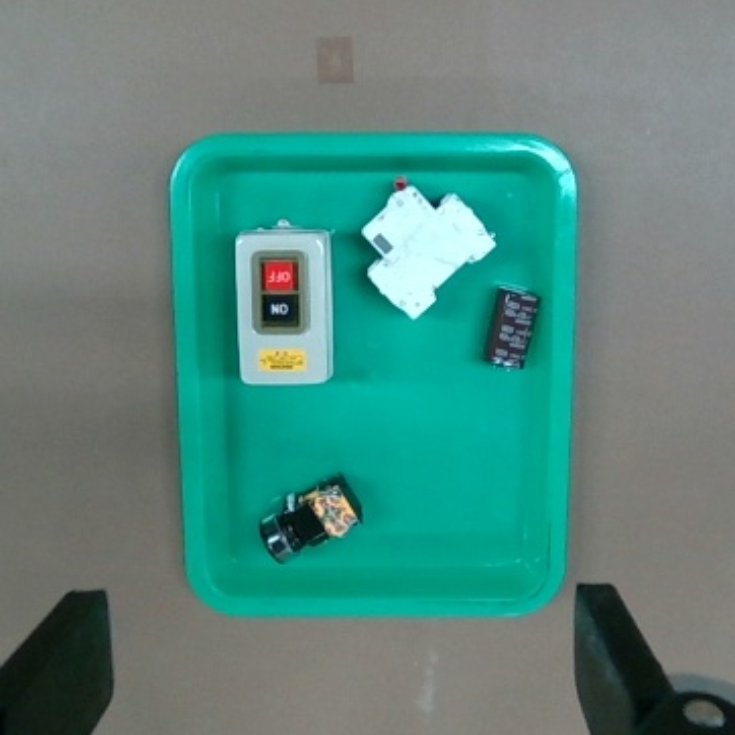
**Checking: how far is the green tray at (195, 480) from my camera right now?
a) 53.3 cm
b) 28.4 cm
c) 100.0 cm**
a

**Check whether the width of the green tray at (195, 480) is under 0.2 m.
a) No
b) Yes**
a

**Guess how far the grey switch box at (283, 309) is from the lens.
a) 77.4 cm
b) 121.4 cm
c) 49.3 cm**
c

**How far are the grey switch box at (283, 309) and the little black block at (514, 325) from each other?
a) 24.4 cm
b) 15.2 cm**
b

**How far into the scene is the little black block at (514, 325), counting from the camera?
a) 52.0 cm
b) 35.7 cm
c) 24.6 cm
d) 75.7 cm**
a

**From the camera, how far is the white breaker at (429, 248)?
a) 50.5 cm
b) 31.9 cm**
a

